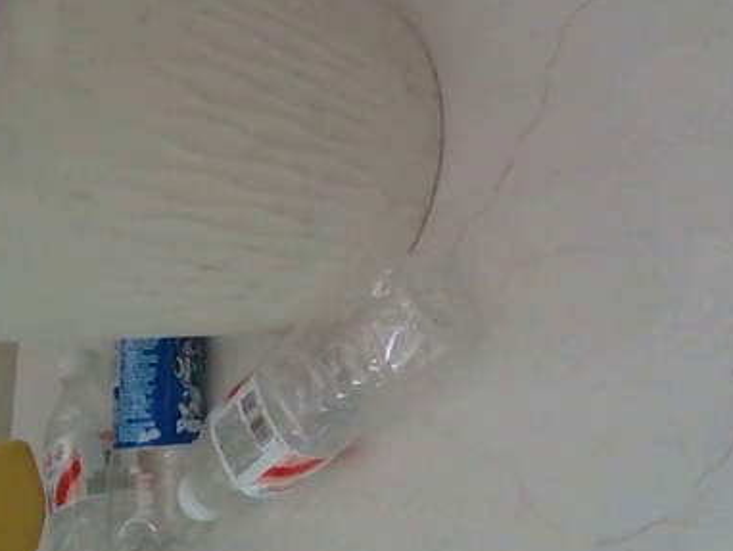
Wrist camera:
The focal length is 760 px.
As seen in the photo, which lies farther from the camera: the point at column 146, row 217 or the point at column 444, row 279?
point at column 444, row 279
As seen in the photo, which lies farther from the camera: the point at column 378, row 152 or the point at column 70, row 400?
point at column 70, row 400
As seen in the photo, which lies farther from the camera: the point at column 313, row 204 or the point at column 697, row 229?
point at column 313, row 204
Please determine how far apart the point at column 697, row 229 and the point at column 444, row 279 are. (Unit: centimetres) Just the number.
12.8
